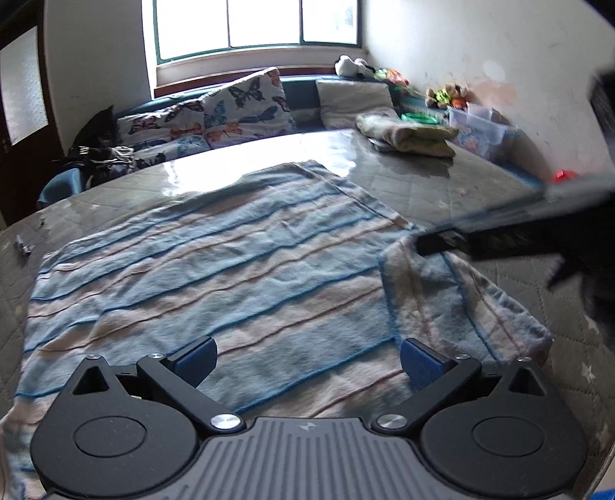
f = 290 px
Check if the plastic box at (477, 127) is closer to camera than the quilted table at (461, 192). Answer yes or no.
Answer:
No.
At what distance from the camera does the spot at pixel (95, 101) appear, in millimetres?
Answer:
1294 millimetres.
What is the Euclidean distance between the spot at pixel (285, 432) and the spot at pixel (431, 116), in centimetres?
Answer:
221.5 centimetres.
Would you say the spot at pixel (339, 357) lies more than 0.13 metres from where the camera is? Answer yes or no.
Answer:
Yes.
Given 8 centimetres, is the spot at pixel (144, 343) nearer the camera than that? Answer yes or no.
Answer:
No.
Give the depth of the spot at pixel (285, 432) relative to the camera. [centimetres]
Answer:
5.5 centimetres.
